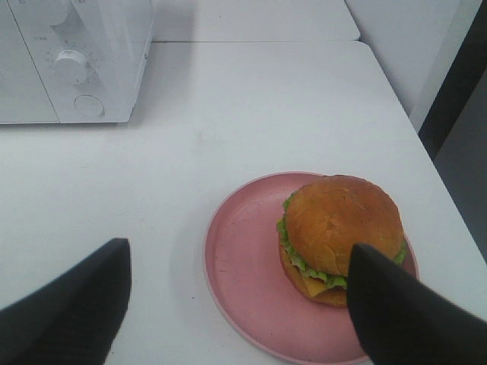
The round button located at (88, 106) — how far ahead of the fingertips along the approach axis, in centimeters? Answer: The remaining forward travel before the fingers are even with the round button located at (88, 106) is 39.7 cm.
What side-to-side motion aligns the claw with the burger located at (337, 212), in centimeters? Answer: The horizontal offset in the image from the tool tip to the burger located at (337, 212) is 8.2 cm right.
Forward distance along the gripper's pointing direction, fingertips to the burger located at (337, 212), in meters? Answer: Along where the gripper points, the separation between its tips and the burger located at (337, 212) is 0.181 m.
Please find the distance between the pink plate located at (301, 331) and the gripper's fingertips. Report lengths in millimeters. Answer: The pink plate located at (301, 331) sits 255 mm from the gripper's fingertips.
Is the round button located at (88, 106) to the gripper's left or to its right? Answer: Relative to the gripper, the round button located at (88, 106) is on the left.
